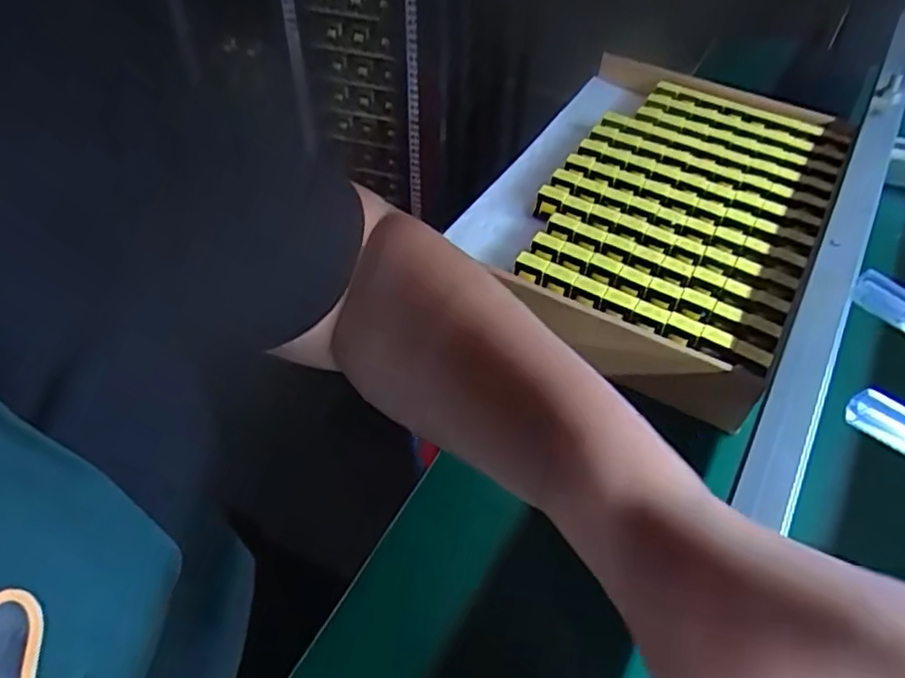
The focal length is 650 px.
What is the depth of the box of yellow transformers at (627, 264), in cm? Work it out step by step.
Edges: (447, 230), (774, 361)
True span ≈ 26.7 cm
Span in pixels = √((774 − 447)² + (361 − 230)²) = 352 px
Distance from the camera = focal length × true span / span in pixels = 650 × 26.7 / 352 = 49.3 cm
